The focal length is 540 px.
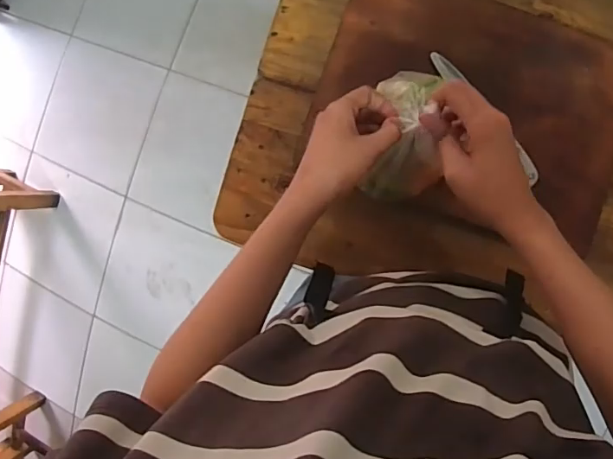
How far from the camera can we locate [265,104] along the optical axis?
2.301 feet

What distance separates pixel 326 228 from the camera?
698 millimetres

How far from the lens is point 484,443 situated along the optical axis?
303 mm

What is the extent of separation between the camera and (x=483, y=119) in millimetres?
416

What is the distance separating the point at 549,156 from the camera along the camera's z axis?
0.63m

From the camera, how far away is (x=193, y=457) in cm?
28.6

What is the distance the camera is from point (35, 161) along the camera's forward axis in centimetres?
168.2

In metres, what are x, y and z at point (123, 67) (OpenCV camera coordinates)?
(-0.598, -0.497, 1.586)

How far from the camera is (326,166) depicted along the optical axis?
44.6 cm

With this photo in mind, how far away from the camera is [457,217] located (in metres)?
0.65

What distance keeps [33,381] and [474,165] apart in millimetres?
1820

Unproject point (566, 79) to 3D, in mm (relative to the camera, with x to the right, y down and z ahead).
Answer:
(337, -189, 615)

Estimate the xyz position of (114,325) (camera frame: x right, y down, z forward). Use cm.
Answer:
(-61.7, 32.3, 162.6)

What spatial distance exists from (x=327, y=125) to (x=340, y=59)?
0.23m

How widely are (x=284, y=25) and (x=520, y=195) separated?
1.364 feet
